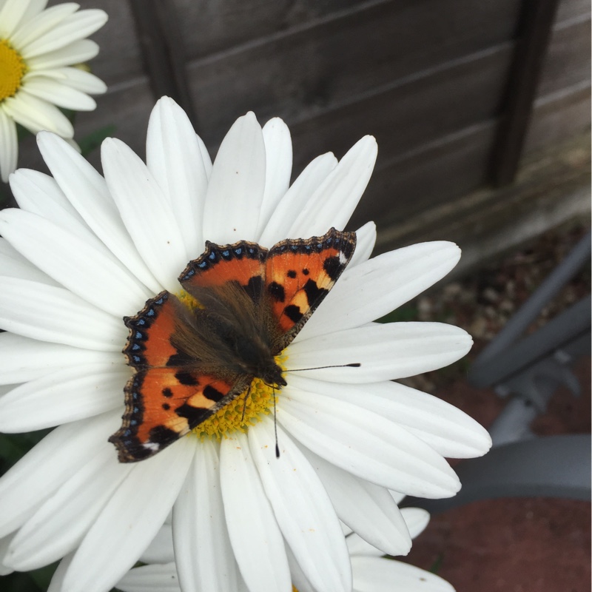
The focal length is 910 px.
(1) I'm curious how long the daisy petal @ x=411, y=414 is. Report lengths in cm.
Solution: About 3.2 centimeters.
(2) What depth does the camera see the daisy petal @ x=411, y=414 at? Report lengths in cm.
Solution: Close to 13.9 centimeters.
